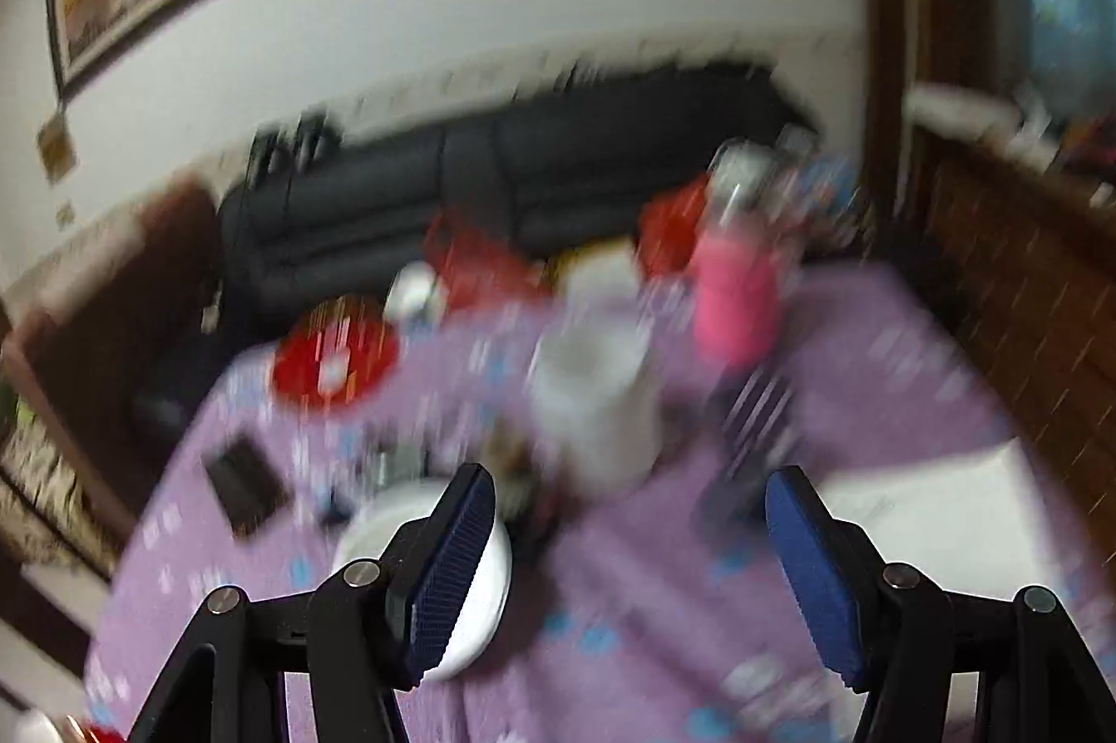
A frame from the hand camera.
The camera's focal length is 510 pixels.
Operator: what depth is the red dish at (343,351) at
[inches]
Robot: 22.1 inches.
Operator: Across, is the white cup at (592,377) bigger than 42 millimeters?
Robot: Yes.
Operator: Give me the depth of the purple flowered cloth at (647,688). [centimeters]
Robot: 25.8 centimeters.
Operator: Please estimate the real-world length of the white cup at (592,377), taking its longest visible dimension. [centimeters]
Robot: 13.5 centimeters.
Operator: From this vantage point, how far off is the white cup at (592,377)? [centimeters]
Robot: 34.5 centimeters.
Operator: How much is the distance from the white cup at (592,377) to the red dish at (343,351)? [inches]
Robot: 15.5 inches.
